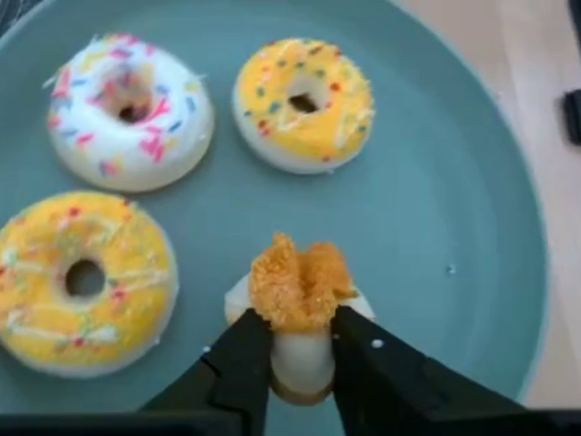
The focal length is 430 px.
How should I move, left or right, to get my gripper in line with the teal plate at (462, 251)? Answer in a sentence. The teal plate at (462, 251) lies to the gripper's right.
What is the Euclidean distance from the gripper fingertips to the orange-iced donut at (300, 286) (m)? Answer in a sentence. Right now, the orange-iced donut at (300, 286) is 0.010 m from the gripper tips.
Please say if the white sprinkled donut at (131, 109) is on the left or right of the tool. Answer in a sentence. To grasp the white sprinkled donut at (131, 109), the jaws have to slide left.
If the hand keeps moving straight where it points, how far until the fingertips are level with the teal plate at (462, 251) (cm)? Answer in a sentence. The teal plate at (462, 251) lies ahead of the gripper tips, along the gripper axis, by 4.2 cm.
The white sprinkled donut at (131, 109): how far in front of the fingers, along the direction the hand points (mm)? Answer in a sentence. Looking down the gripper's axis, the fingertips are behind the white sprinkled donut at (131, 109) by 43 mm.
